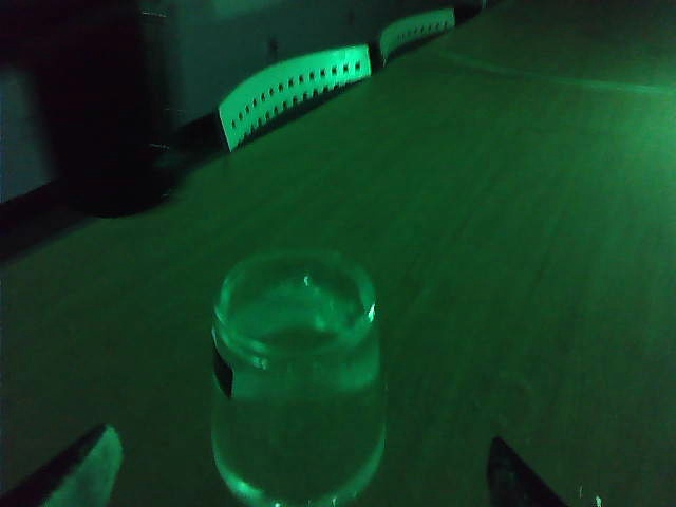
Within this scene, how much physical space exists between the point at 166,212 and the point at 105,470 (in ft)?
2.001

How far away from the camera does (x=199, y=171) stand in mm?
751

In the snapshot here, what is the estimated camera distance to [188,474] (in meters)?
0.356

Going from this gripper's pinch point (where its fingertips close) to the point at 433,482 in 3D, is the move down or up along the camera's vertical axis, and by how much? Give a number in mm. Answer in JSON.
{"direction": "down", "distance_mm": 132}

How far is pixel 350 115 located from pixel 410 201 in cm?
34.6

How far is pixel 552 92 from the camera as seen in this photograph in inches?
42.30

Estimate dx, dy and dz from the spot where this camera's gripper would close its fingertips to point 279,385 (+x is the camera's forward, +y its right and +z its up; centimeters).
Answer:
(7.0, -1.3, -0.9)

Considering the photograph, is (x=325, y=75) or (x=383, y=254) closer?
(x=383, y=254)

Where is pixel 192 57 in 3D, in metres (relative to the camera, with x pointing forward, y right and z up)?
(2.606, -0.816, 1.050)

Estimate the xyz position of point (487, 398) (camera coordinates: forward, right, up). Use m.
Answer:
(0.414, 0.123, -0.126)

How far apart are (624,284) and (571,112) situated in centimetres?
56.1

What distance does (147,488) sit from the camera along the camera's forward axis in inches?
13.70

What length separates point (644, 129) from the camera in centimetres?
90.9

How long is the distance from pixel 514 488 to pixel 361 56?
1197 millimetres

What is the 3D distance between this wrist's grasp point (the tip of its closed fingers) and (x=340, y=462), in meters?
0.109

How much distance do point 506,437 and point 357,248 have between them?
0.917ft

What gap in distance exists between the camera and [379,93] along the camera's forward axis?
1.066 meters

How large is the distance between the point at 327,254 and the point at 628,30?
1604 millimetres

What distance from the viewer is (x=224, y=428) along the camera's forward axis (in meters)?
0.189

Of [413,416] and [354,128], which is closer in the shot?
[413,416]

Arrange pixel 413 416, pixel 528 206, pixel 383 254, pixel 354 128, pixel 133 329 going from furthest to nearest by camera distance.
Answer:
pixel 354 128 > pixel 528 206 > pixel 383 254 > pixel 133 329 > pixel 413 416

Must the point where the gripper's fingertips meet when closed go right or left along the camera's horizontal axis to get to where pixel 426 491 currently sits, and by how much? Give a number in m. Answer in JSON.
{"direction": "right", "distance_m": 0.068}

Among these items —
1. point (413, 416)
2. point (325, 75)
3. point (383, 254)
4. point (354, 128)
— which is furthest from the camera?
point (325, 75)

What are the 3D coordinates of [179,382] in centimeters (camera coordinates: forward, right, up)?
(42.4, -14.5, -11.5)

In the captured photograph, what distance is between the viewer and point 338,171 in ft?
2.484

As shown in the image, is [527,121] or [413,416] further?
[527,121]

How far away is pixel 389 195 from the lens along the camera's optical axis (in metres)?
0.696
